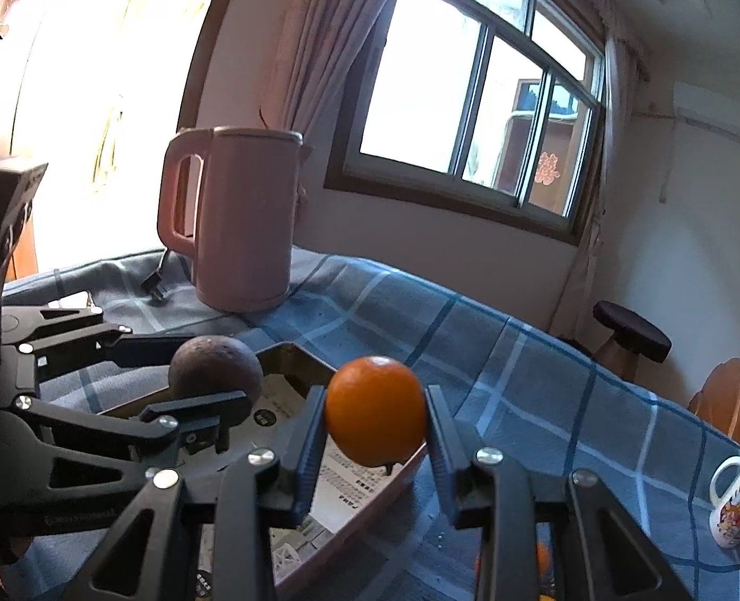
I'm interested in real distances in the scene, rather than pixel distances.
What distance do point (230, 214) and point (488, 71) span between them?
1.56 metres

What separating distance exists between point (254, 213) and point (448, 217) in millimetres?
1183

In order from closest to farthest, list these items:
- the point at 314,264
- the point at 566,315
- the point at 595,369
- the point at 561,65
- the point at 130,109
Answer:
the point at 595,369, the point at 314,264, the point at 130,109, the point at 561,65, the point at 566,315

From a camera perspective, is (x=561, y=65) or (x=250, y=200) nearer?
(x=250, y=200)

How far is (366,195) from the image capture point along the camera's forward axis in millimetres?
1192

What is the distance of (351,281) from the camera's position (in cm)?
44.8

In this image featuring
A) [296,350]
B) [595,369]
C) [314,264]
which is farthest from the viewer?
[314,264]

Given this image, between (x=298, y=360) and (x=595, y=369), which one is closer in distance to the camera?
(x=298, y=360)

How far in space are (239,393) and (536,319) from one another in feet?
7.70

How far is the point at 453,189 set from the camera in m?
1.43

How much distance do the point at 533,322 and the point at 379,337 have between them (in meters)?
2.09

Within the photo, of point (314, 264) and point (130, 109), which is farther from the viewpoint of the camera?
point (130, 109)

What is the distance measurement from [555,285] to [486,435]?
2.17 m

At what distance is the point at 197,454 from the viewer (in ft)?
0.61

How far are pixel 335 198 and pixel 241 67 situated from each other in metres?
0.60

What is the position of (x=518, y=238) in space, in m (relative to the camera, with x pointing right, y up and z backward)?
(0.835, 0.357, -1.672)

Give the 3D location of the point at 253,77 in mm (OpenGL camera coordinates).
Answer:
(-374, 721, -817)

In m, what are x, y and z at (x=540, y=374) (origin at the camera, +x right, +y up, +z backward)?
(0.194, -0.082, -0.327)

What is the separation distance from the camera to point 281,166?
1.145ft

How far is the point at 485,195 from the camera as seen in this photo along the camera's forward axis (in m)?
1.53

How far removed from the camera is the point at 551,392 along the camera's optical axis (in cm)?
31.1

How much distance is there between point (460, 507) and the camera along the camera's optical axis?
6.0 cm

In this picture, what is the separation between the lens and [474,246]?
154.4cm
